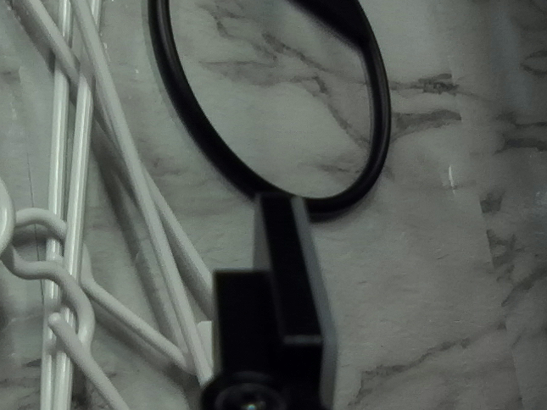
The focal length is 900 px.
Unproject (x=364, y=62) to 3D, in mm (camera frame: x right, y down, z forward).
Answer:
(48, -78, 504)

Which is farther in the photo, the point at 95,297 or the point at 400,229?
the point at 400,229

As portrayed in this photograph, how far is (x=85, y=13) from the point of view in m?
0.346

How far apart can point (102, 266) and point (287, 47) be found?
0.572 feet

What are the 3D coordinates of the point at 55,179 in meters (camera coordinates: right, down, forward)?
(-0.080, -0.010, 0.325)

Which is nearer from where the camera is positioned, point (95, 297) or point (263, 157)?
point (95, 297)

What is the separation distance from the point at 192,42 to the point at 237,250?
3.79 inches

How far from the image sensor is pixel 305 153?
442mm

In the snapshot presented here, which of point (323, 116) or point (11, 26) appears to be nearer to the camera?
point (11, 26)

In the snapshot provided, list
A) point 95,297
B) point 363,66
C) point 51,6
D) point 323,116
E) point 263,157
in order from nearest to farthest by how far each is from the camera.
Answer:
point 95,297 < point 51,6 < point 263,157 < point 323,116 < point 363,66

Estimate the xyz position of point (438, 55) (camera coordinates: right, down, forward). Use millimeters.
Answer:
(99, -91, 568)

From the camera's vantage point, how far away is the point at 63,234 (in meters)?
0.318

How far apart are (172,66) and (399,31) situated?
0.201 meters

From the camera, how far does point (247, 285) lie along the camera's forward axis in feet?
0.435

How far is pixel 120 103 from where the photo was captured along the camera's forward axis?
0.362 meters

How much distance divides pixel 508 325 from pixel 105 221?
0.945 feet

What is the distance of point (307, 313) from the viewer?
0.113 meters

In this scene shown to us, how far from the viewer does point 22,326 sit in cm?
29.9

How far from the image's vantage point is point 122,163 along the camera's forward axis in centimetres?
35.0

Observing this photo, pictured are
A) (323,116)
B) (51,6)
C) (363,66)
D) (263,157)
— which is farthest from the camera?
(363,66)

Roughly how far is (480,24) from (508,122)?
0.224 ft

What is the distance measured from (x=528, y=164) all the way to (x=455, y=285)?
145 millimetres

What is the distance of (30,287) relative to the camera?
12.00 inches
